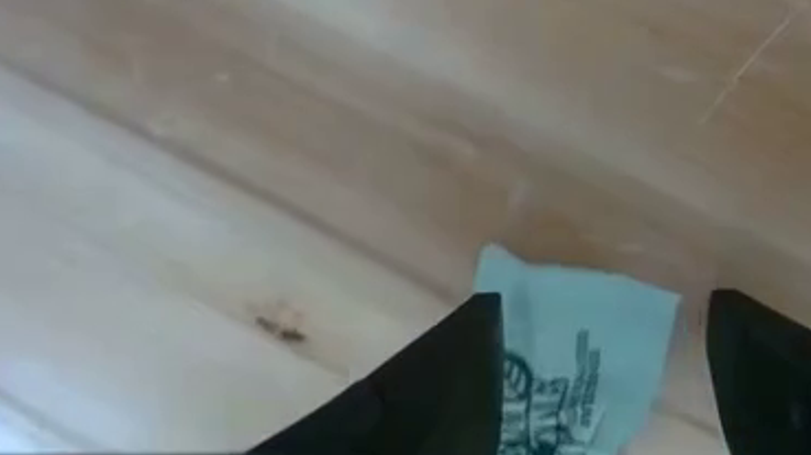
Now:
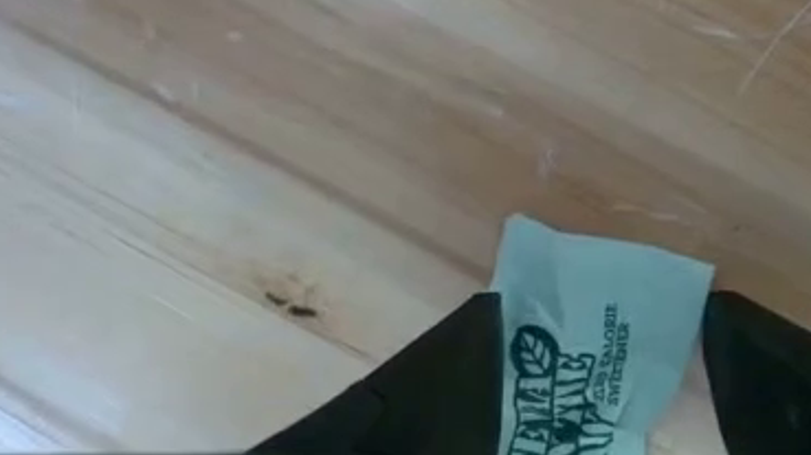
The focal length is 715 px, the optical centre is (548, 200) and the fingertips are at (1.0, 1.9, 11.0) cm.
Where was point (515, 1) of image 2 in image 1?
[485, 44]
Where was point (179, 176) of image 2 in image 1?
[172, 210]
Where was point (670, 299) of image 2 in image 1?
[639, 326]
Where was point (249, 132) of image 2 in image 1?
[238, 169]
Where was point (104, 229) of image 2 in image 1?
[101, 258]
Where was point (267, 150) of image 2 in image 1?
[255, 186]
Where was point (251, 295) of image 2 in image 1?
[243, 320]
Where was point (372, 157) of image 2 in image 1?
[354, 192]
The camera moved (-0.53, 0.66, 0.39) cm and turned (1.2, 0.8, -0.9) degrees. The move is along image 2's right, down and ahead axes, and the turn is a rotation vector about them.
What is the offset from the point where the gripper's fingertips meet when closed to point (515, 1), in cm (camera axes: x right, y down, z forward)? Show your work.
In image 1: (485, 44)
Lens distortion: small
Corrected for the turn = (485, 44) rotated by (-1.2, -0.8, 0.9) degrees = (478, 58)
Shift in y = 58 - 1 = 57 px
Pixels from centre = 58 - 200 = -142 px
Depth = (focal length * move down - pixels from centre * move ahead) / shift = (715 * 0.66 - (-142) * 0.39) / 57 = (471.9 - (-55.38)) / 57 = 527.28 / 57 = 9.3 cm
Right of the camera = (x - centre x) * depth / focal length = (515 - 548) * 9.3 / 715 = -0.4 cm
Down from the camera = (y - centre y) * depth / focal length = (1 - 200) * 9.3 / 715 = -2.6 cm
From the fingertips = (right, down, depth) - fingertips = (-0.4, -2.6, 9.3) - (1.0, 1.9, 11.0) = (-1.4, -4.5, -1.7) cm
Between the fingers? no
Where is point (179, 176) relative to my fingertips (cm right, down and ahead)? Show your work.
In image 1: (172, 210)
Lens distortion: small
Corrected for the turn = (172, 210) rotated by (-1.2, -0.8, 0.9) degrees = (159, 219)
Shift in y = 219 - 176 = 43 px
Pixels from centre = 219 - 200 = 19 px
Depth = (focal length * move down - pixels from centre * move ahead) / shift = (715 * 0.66 - 19 * 0.39) / 43 = (471.9 - 7.41) / 43 = 464.49 / 43 = 10.8 cm
Right of the camera = (x - centre x) * depth / focal length = (179 - 548) * 10.8 / 715 = -5.6 cm
Down from the camera = (y - centre y) * depth / focal length = (176 - 200) * 10.8 / 715 = -0.4 cm
From the fingertips = (right, down, depth) - fingertips = (-5.6, -0.4, 10.8) - (1.0, 1.9, 11.0) = (-6.6, -2.3, -0.2) cm
Between the fingers? no
